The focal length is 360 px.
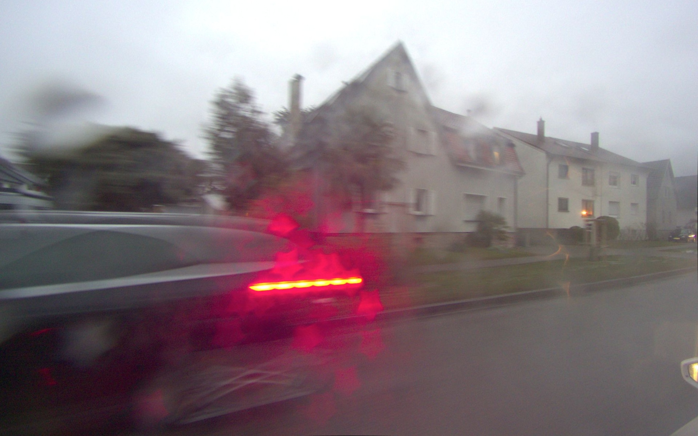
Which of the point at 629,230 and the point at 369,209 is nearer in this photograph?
the point at 369,209

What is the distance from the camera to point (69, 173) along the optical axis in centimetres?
825

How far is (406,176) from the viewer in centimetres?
1710

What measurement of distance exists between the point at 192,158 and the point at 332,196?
5.44 metres

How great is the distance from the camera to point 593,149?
46.4ft

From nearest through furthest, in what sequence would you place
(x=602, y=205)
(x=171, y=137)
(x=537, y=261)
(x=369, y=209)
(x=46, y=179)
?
(x=46, y=179) → (x=171, y=137) → (x=537, y=261) → (x=369, y=209) → (x=602, y=205)

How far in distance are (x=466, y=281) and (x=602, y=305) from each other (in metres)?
2.63

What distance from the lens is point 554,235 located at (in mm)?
29433

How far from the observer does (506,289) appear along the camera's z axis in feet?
26.1

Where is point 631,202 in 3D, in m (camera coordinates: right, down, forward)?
(28.63, -1.78, 36.65)

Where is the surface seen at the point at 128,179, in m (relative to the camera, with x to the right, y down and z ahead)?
(-5.81, -1.04, 9.31)

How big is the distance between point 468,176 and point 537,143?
14.6 meters

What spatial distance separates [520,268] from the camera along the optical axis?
1048 centimetres

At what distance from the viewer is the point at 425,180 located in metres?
17.8

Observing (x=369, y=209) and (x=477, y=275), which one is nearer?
(x=477, y=275)

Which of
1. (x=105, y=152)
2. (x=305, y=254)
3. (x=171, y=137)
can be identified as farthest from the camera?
(x=171, y=137)

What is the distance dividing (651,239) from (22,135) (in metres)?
42.4

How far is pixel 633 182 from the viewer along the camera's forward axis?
3654cm

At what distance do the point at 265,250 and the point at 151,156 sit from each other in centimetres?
899

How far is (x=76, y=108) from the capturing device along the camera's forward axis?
9062mm

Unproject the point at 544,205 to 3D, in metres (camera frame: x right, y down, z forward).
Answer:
(16.28, -1.24, 30.21)

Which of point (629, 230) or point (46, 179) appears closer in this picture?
point (46, 179)

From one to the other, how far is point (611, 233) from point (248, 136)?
3197 cm
